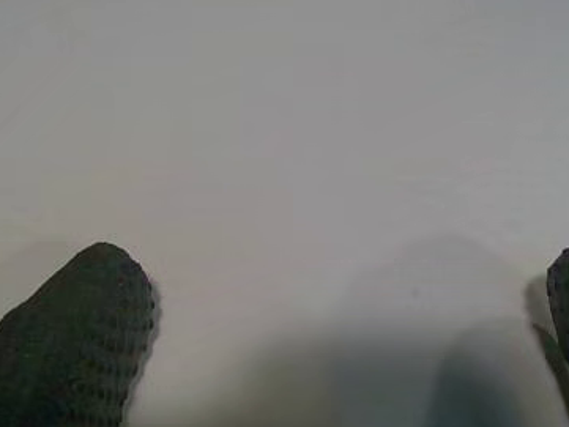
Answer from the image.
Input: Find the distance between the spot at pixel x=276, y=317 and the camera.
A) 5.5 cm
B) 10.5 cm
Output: B
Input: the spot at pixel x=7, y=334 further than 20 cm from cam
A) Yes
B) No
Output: B
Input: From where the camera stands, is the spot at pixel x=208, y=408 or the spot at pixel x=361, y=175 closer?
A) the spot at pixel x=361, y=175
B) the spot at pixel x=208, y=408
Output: B
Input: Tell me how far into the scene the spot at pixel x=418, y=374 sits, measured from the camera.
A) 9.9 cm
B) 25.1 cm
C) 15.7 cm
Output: A
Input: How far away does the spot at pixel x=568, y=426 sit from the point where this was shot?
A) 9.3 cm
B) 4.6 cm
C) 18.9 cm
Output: A
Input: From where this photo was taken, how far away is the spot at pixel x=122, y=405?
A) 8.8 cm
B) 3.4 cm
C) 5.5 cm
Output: A
